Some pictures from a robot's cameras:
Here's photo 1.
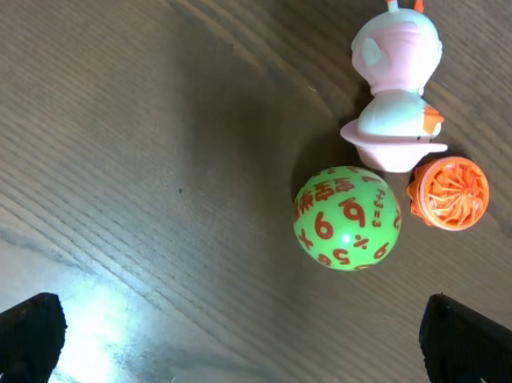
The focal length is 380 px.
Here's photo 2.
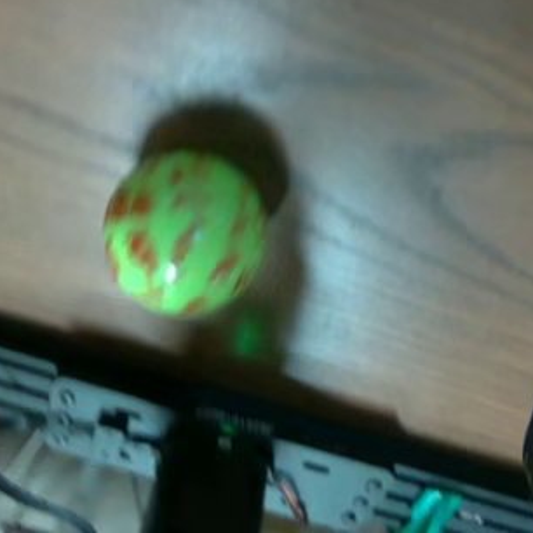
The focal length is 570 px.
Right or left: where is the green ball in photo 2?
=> Left
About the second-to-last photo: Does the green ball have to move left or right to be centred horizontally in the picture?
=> Left
